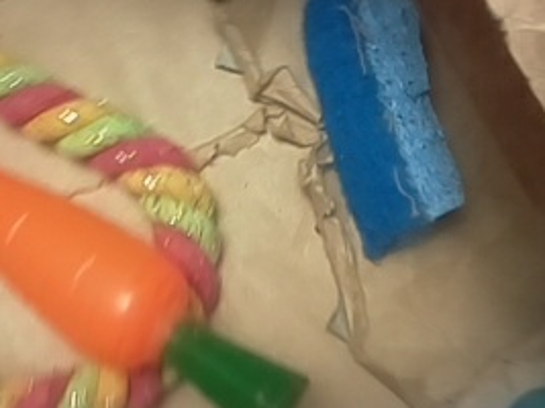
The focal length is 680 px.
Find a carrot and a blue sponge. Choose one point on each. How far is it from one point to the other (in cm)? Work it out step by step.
Carrot: at (54, 253), depth ≈ 17.0 cm
Blue sponge: at (382, 100), depth ≈ 16.3 cm
Gap across the image ≈ 8.9 cm
Depth gap = 17.0 − 16.3 = 0.7 cm
Distance = √(gap across the image² + depth gap²) = √(8.9² + 0.7²) = 8.9 cm
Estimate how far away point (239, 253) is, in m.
0.190
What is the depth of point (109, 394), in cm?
17.8
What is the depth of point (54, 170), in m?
0.195
